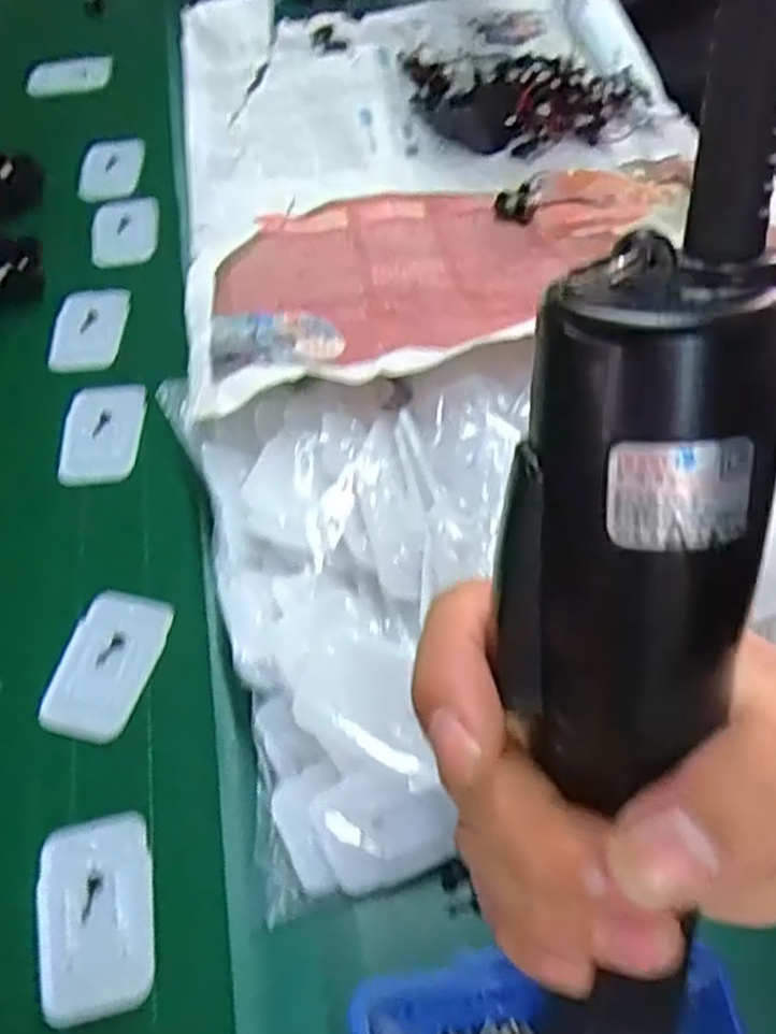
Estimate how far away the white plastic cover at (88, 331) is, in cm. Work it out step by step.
Opposite edges: (87, 291), (87, 372)
Real span: about 5.3 cm
Span in the image = 372 - 291 = 81 px
Focal length: about 830 px
Distance = focal length * real span / span in the image = 830 * 5.3 / 81 = 54.3 cm
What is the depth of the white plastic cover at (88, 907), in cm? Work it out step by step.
Opposite edges: (92, 820), (100, 1019)
Real span: about 8.0 cm
Span in the image = sqrt((100 - 92)^2 + (1019 - 820)^2) = 199 px
Distance = focal length * real span / span in the image = 830 * 8.0 / 199 = 33.4 cm
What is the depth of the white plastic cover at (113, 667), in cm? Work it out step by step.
Opposite edges: (141, 597), (70, 738)
Real span: about 7.6 cm
Span in the image = sqrt((141 - 70)^2 + (738 - 597)^2) = 158 px
Distance = focal length * real span / span in the image = 830 * 7.6 / 158 = 39.9 cm
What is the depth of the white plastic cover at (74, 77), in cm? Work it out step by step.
Opposite edges: (26, 82), (112, 72)
Real span: about 7.8 cm
Span in the image = sqrt((112 - 26)^2 + (82 - 72)^2) = 87 px
Distance = focal length * real span / span in the image = 830 * 7.8 / 87 = 74.4 cm
